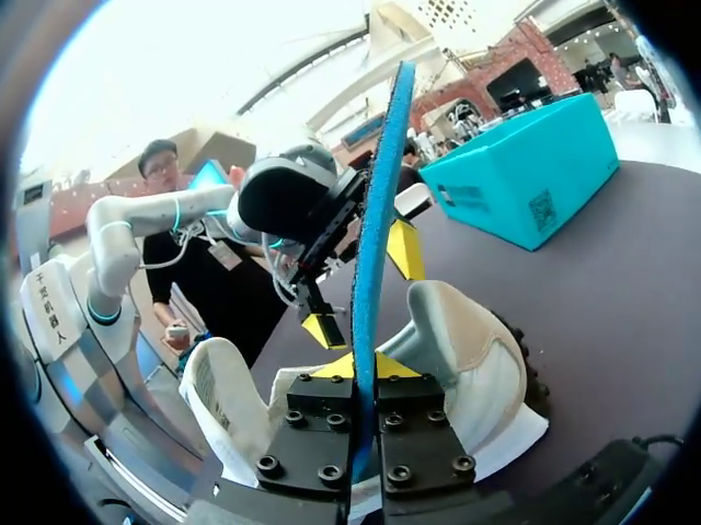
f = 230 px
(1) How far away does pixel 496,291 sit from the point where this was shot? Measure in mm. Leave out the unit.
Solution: 234
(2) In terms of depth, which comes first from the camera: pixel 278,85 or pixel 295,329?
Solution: pixel 295,329
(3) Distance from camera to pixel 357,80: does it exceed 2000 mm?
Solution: yep
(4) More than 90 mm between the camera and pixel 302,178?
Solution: yep
